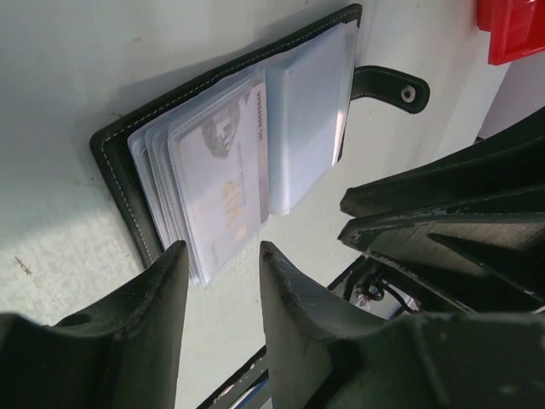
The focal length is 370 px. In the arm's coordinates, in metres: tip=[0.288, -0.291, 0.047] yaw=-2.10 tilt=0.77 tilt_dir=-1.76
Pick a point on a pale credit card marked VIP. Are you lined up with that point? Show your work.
Pale credit card marked VIP: pixel (226, 182)
Going straight down, the gripper lands at: (192, 226)
Gap right in the picture ≈ 0.023 m
Gap up in the picture ≈ 0.011 m
Picture right, in the arm's axes = (cos(yaw), sin(yaw)) = (cos(-2.10), sin(-2.10)) = (-0.505, -0.863)
Picture up, in the arm's axes = (-sin(yaw), cos(yaw)) = (0.863, -0.505)
Move = gap right × picture right + gap up × picture up = 0.023 × (-0.505, -0.863) + 0.011 × (0.863, -0.505) = (-0.002, -0.025) m
Goal = tip + move = (0.288, -0.291) + (-0.002, -0.025) = (0.286, -0.316) m
Length of the move = √((-0.002)² + (-0.025)²) = 0.025 m
Lined up (within 0.02 m)? 0.025 ≥ 0.02, so no
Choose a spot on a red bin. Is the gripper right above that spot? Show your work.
Red bin: pixel (529, 25)
Going straight down, the gripper lands at: (192, 226)
Gap right in the picture ≈ 0.328 m
Gap up in the picture ≈ 0.041 m
Picture right, in the arm's axes = (cos(yaw), sin(yaw)) = (cos(-2.10), sin(-2.10)) = (-0.505, -0.863)
Picture up, in the arm's axes = (-sin(yaw), cos(yaw)) = (0.863, -0.505)
Move = gap right × picture right + gap up × picture up = 0.328 × (-0.505, -0.863) + 0.041 × (0.863, -0.505) = (-0.130, -0.304) m
Goal = tip + move = (0.288, -0.291) + (-0.130, -0.304) = (0.158, -0.595) m
Length of the move = √((-0.130)² + (-0.304)²) = 0.331 m
Lined up (within 0.02 m)? 0.331 ≥ 0.02, so no
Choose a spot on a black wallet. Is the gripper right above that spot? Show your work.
Black wallet: pixel (117, 169)
Going straight down, the gripper lands at: (192, 226)
Gap right in the picture ≈ -0.023 m
Gap up in the picture ≈ 0.034 m
Picture right, in the arm's axes = (cos(yaw), sin(yaw)) = (cos(-2.10), sin(-2.10)) = (-0.505, -0.863)
Picture up, in the arm's axes = (-sin(yaw), cos(yaw)) = (0.863, -0.505)
Move = gap right × picture right + gap up × picture up = -0.023 × (-0.505, -0.863) + 0.034 × (0.863, -0.505) = (0.041, 0.003) m
Goal = tip + move = (0.288, -0.291) + (0.041, 0.003) = (0.329, -0.288) m
Length of the move = √(0.041² + 0.003²) = 0.041 m
Lined up (within 0.02 m)? 0.041 ≥ 0.02, so no
